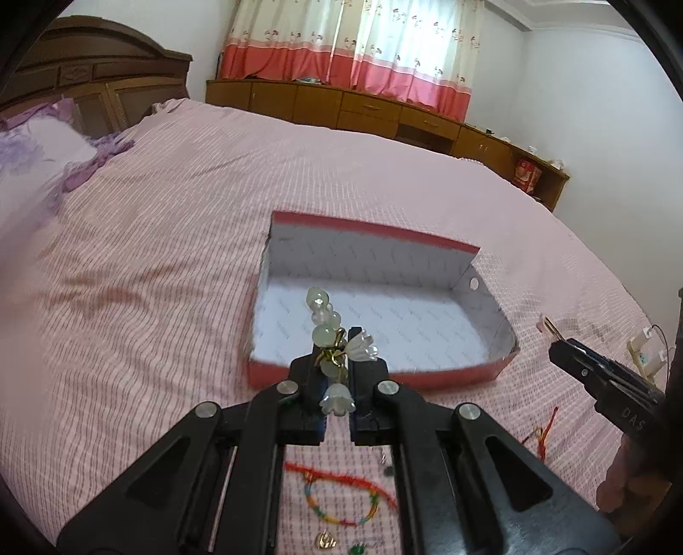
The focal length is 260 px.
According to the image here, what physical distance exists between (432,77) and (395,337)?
2889 millimetres

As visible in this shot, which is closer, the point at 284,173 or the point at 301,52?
the point at 284,173

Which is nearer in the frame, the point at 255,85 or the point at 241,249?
the point at 241,249

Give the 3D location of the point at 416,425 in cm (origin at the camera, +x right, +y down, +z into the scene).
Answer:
(2.2, 4.2, 6.3)

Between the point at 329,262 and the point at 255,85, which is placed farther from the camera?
the point at 255,85

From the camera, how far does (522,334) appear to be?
1.014 ft

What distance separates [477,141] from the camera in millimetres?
1840

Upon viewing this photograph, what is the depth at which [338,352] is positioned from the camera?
0.105 meters

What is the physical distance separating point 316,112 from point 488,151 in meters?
1.500

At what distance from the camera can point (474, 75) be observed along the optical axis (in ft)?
6.234

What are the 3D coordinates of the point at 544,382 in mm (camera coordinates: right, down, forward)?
(273, 140, 244)

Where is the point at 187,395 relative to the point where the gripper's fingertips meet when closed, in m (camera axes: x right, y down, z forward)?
(-0.123, 0.063, 0.043)

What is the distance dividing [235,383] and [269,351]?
4.8 centimetres

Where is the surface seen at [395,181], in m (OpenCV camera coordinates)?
(0.160, -0.261, 0.679)

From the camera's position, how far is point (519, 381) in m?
0.245

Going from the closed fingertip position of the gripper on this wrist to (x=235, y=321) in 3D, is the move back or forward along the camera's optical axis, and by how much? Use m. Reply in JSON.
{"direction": "forward", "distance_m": 0.116}

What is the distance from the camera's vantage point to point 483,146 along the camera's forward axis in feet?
6.045

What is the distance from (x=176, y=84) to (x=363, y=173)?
1315 millimetres

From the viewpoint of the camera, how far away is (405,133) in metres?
1.945

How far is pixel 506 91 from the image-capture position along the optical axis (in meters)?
1.928

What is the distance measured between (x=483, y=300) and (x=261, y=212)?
36.1cm

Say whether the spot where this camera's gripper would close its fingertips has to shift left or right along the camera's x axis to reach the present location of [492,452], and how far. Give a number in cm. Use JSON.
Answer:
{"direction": "right", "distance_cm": 4.4}

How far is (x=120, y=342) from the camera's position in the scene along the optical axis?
0.610ft

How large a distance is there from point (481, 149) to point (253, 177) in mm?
2165

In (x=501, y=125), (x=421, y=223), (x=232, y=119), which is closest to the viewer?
(x=421, y=223)

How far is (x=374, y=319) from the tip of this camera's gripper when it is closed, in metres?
0.169

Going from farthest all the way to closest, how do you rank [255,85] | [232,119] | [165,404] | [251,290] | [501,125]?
[501,125] > [255,85] > [232,119] > [251,290] > [165,404]
